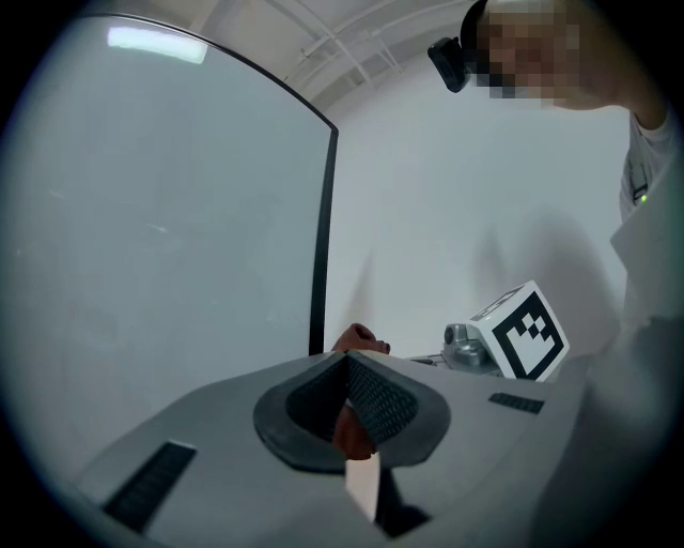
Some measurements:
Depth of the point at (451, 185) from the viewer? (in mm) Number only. 412
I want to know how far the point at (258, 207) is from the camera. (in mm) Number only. 156
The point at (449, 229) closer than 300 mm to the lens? No
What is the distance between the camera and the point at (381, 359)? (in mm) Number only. 87
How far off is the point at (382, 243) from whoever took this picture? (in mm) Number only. 518
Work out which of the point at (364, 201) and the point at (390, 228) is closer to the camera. point at (390, 228)
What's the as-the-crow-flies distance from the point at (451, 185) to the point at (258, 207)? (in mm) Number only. 535
